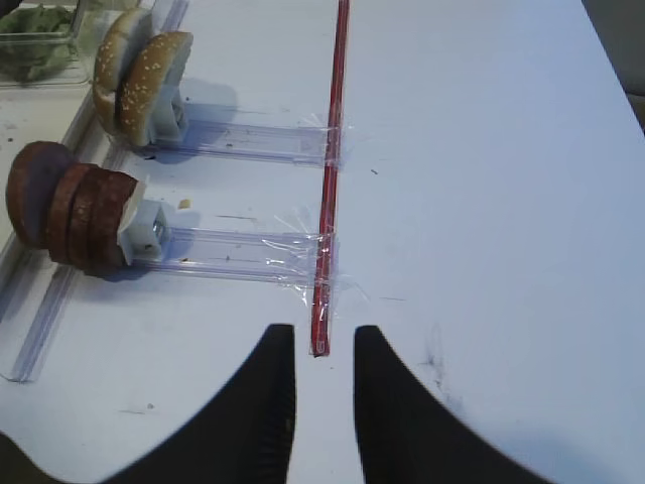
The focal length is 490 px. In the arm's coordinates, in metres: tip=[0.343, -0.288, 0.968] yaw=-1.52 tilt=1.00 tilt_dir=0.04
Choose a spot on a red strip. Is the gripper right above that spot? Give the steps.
Red strip: at (329, 182)
Where the gripper would land: (317, 469)
Gap right in the picture ≈ 0.008 m
Gap up in the picture ≈ 0.211 m
Picture right, in the arm's axes = (cos(yaw), sin(yaw)) = (cos(-1.52), sin(-1.52)) = (0.051, -0.999)
Picture up, in the arm's axes = (-sin(yaw), cos(yaw)) = (0.999, 0.051)
Move = gap right × picture right + gap up × picture up = 0.008 × (0.051, -0.999) + 0.211 × (0.999, 0.051) = (0.211, 0.003) m
Target = tip + move = (0.343, -0.288) + (0.211, 0.003) = (0.554, -0.285) m
Distance to move = √(0.211² + 0.003²) = 0.211 m
Lined up (within 0.02 m)? 0.211 ≥ 0.02, so no
